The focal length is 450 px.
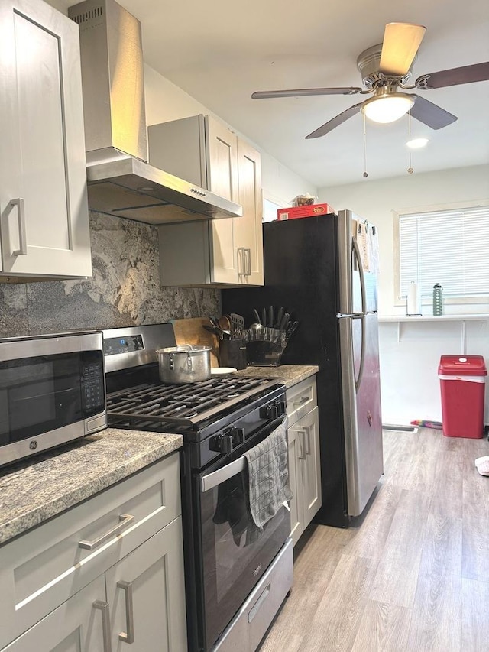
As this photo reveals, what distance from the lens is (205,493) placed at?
133cm

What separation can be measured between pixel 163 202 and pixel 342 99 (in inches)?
62.4

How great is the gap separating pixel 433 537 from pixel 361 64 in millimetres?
2498

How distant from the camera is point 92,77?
5.43ft

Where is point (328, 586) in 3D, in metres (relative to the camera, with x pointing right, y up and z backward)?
(0.38, -1.17, -2.04)

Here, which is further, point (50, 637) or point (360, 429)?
point (360, 429)

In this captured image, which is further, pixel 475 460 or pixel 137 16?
pixel 475 460

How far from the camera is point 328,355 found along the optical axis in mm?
2523

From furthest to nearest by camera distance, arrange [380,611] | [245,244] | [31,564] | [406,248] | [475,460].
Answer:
[406,248]
[475,460]
[245,244]
[380,611]
[31,564]

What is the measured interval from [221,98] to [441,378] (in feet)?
10.2

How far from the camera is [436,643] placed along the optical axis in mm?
1685

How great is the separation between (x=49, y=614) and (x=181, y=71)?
243cm

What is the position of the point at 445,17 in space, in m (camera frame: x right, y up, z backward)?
(0.89, 1.36, -2.00)

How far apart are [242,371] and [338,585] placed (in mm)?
1100

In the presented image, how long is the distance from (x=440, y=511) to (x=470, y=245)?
2.79 m

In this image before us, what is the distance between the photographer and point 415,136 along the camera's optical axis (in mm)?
3484

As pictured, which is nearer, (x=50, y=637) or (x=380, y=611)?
(x=50, y=637)

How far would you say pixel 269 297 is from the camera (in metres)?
2.70

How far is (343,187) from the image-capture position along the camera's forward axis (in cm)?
491

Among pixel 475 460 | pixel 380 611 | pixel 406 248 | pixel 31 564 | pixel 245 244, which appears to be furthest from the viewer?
pixel 406 248

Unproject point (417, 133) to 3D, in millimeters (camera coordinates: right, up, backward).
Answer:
(1303, 1450, -3418)

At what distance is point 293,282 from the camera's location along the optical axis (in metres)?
2.62

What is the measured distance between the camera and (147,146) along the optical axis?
181 cm
